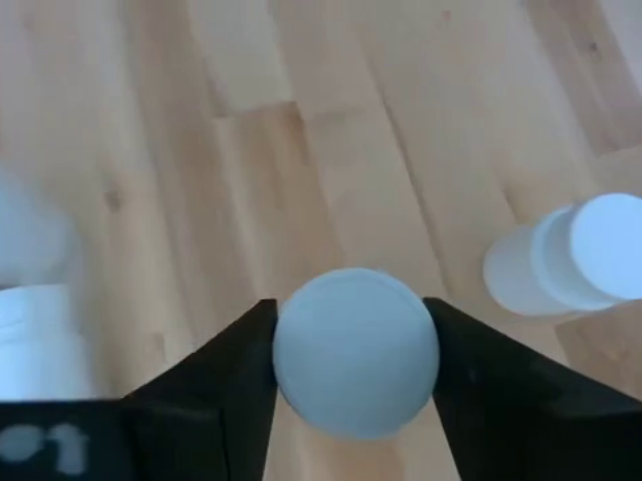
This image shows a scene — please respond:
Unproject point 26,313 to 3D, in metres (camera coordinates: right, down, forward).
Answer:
(-0.113, 0.028, 0.163)

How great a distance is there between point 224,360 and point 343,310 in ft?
0.099

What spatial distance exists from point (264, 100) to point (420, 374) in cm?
17.7

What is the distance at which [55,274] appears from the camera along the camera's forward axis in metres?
0.201

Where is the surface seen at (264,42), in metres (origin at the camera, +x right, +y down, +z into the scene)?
(-0.031, -0.107, 0.234)

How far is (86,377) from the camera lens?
0.176m

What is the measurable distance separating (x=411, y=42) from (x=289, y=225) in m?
0.120

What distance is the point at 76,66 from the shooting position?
0.754 ft

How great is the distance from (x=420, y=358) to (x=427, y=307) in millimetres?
16

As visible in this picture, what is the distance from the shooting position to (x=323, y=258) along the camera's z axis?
20.9 centimetres

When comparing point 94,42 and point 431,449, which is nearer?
point 431,449

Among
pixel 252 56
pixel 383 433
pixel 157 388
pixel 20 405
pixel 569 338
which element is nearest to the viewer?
pixel 20 405

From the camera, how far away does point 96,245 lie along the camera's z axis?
0.209 meters

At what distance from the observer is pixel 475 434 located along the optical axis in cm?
7.8

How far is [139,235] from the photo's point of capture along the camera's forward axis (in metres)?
0.211

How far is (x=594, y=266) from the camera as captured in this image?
13.9cm

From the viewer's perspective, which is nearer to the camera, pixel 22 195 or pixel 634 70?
pixel 22 195
